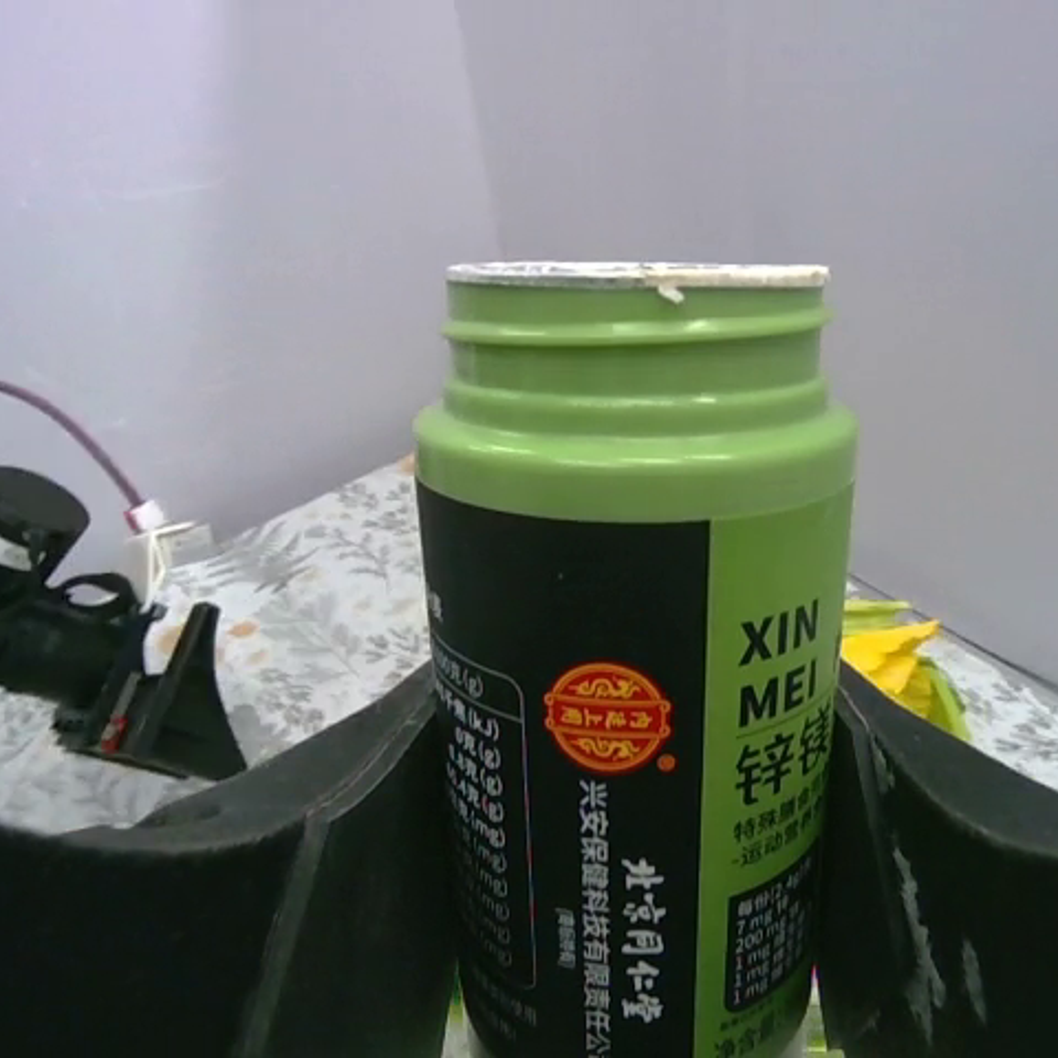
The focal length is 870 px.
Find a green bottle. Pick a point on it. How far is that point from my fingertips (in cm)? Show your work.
Where the fingertips would meet: pixel (640, 650), depth ≈ 14.9 cm
Green bottle: pixel (635, 446), depth ≈ 7.9 cm
Ahead = object depth − fingertip depth = 7.9 − 14.9 = -7.0 cm
Right of the fingertips ≈ 0.0 cm
Down from the fingertips ≈ -2.7 cm
Total distance = √(ahead² + right² + down²) = √((-7.0)² + 0.0² + (-2.7)²) = 7.5 cm
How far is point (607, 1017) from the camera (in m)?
0.097
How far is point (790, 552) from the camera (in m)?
0.085
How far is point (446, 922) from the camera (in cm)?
11.2
